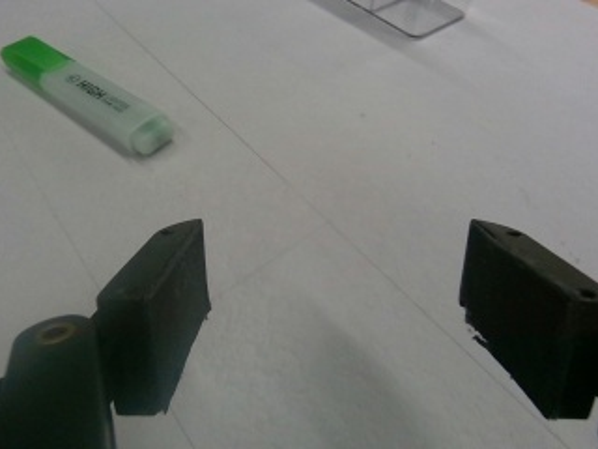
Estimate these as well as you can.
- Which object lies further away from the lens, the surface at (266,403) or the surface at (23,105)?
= surface at (23,105)
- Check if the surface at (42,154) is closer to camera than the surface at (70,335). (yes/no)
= no
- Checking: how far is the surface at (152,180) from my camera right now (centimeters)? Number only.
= 18.9
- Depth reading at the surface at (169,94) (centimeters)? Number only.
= 22.7
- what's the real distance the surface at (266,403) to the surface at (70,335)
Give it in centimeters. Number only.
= 8.7
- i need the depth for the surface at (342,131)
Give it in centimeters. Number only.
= 21.5
